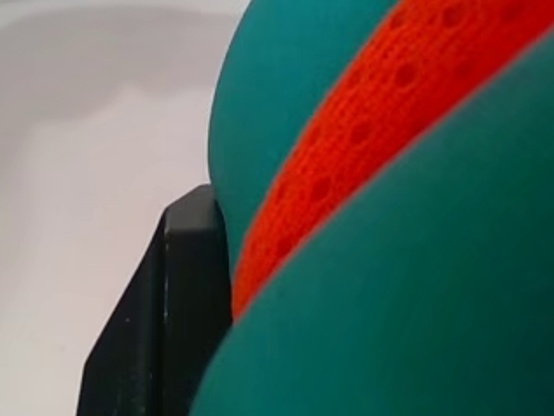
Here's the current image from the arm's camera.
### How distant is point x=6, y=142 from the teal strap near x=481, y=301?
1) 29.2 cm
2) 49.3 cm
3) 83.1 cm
1

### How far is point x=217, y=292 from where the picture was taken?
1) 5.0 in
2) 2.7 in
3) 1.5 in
2

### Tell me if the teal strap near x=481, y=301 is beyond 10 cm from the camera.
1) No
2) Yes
1

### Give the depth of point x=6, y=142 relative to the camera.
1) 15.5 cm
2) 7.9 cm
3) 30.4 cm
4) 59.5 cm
3

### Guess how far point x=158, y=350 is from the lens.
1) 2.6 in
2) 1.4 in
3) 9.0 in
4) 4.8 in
1

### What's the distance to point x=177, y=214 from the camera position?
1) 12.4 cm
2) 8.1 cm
2

